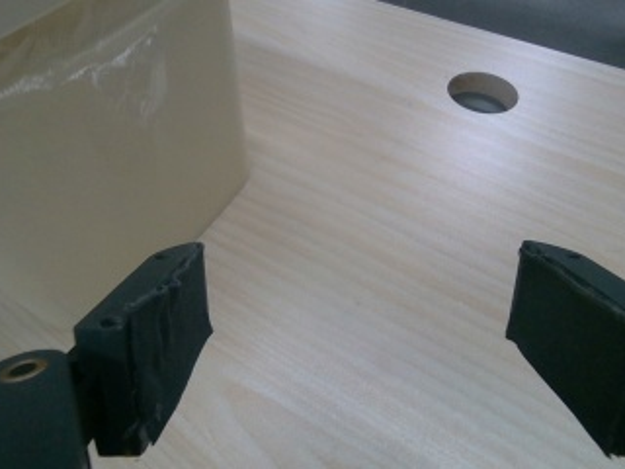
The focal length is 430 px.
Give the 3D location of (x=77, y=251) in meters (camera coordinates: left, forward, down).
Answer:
(0.090, 0.164, 0.006)

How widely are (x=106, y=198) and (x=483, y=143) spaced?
0.221 metres

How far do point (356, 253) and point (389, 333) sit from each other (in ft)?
0.152

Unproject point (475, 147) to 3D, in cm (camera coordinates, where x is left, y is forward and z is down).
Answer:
(-10.4, 26.7, -5.5)

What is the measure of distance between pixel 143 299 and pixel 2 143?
0.085 metres

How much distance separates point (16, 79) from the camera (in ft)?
0.371

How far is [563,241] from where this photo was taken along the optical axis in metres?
0.225

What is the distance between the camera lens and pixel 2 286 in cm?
16.8

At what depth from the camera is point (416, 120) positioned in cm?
28.3

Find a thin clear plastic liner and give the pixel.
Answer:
[118, 59]

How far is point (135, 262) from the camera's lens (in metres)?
0.195

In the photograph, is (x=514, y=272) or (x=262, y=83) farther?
(x=262, y=83)

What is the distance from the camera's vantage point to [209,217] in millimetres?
232

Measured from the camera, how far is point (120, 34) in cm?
13.1

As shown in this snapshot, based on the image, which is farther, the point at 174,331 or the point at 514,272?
the point at 514,272

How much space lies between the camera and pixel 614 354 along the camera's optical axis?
6.7 centimetres

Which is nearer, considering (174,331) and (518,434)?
(174,331)

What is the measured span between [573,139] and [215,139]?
0.225 metres
